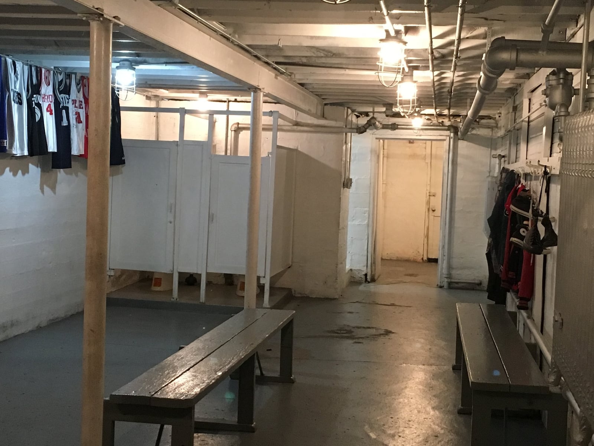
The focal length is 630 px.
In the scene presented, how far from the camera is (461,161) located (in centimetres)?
902

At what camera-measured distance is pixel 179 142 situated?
6801mm

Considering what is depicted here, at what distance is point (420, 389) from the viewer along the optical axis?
15.0ft

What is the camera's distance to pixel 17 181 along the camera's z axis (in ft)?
18.5

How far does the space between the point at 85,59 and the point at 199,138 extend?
2795mm

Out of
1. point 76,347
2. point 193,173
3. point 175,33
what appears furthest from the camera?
point 193,173

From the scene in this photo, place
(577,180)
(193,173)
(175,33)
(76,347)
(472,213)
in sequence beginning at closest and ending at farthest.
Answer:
1. (577,180)
2. (175,33)
3. (76,347)
4. (193,173)
5. (472,213)

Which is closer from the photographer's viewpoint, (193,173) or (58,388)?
(58,388)

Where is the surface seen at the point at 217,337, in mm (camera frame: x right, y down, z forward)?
(-495, 710, 3893)

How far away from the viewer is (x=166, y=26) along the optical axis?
3547mm

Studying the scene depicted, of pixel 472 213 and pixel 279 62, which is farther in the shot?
pixel 472 213

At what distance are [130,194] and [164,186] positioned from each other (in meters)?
0.41

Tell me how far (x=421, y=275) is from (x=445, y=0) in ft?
23.7

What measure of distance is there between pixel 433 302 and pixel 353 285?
4.87 ft

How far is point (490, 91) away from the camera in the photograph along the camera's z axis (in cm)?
445

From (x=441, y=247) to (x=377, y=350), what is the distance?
151 inches

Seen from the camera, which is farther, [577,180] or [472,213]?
[472,213]

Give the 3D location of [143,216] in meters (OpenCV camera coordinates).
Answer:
(-1.72, -0.08, 6.98)

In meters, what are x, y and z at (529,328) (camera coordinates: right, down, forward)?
(1.72, 0.78, 4.64)

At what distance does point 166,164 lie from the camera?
273 inches

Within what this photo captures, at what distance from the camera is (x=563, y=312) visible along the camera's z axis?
110 inches

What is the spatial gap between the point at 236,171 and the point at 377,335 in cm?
233

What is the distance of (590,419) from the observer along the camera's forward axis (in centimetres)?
232
